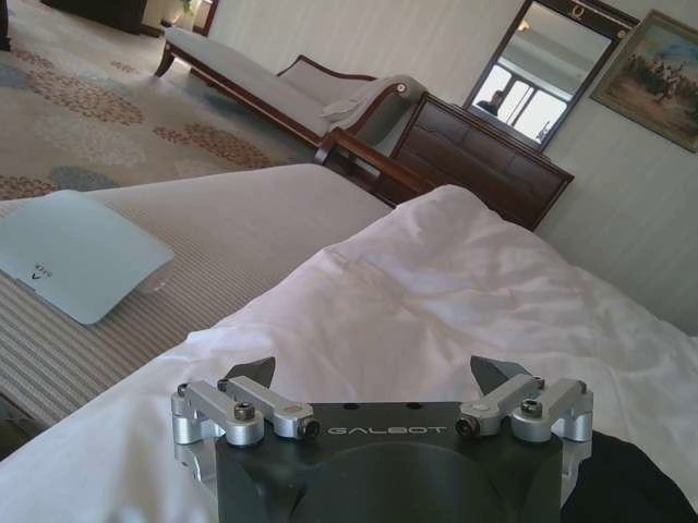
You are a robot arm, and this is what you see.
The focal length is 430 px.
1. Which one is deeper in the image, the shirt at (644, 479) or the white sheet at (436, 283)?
The white sheet
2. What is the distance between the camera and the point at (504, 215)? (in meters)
2.99 m
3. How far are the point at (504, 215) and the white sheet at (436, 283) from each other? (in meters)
2.50 m
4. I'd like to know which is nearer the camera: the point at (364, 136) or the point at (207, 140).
The point at (207, 140)
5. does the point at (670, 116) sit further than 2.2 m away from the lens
Yep
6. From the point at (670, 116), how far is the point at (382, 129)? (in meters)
1.98 m
